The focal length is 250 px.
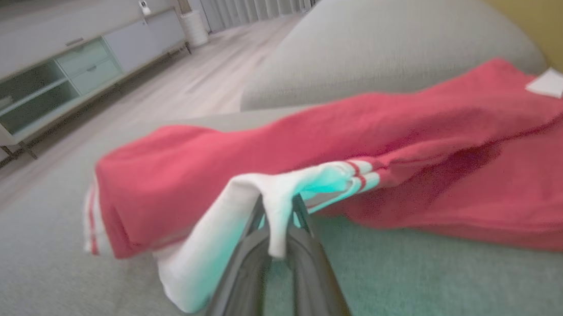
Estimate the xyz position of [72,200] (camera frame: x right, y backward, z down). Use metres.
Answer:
(-0.246, -0.282, 0.050)

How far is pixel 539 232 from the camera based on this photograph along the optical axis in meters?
0.112

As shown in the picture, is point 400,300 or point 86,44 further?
point 86,44

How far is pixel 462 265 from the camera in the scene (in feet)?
0.393

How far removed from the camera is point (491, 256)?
0.120 meters

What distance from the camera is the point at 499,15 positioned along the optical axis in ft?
1.678

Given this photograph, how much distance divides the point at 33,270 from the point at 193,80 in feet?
6.543

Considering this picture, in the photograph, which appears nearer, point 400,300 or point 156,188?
point 400,300

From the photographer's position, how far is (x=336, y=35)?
57.4 centimetres

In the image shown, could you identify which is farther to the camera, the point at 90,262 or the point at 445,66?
the point at 445,66

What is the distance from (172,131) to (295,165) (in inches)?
5.07

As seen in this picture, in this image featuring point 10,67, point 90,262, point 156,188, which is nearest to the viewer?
point 156,188

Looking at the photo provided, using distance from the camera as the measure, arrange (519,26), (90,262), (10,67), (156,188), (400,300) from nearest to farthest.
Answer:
1. (400,300)
2. (156,188)
3. (90,262)
4. (519,26)
5. (10,67)

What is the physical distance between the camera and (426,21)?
1.677 ft

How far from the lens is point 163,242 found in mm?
153

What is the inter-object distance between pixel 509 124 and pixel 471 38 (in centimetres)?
35.9

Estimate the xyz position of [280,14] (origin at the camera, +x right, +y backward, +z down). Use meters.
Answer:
(-0.010, -3.405, -1.870)

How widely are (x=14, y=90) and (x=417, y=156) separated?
2.343 meters

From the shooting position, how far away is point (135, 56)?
2.246 m

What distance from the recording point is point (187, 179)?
0.141 m

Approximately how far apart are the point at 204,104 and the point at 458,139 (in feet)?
4.969

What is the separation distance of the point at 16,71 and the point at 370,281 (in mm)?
2294

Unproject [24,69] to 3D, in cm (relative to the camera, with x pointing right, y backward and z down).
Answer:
(-165.7, -155.6, -57.5)
